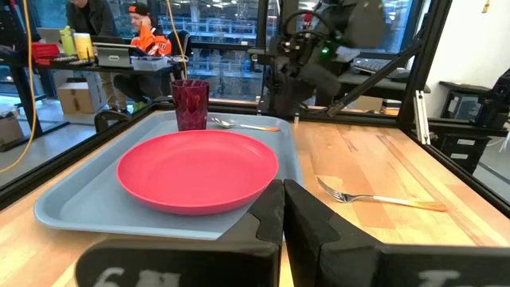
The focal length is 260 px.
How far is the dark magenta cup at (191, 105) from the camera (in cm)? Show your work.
Physical span ≈ 7.5 cm
Edges: (174, 105), (207, 105)
Span in the image = 207 - 174 = 33 px
Depth = focal length * physical span / span in the image = 260 * 7.5 / 33 = 59.1 cm
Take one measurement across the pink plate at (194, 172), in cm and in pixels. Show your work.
Physical span ≈ 24.5 cm
Edges: (117, 172), (276, 172)
Span in the image = 276 - 117 = 159 px
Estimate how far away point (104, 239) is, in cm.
30.7
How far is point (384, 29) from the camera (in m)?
0.395
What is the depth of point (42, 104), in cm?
328.1
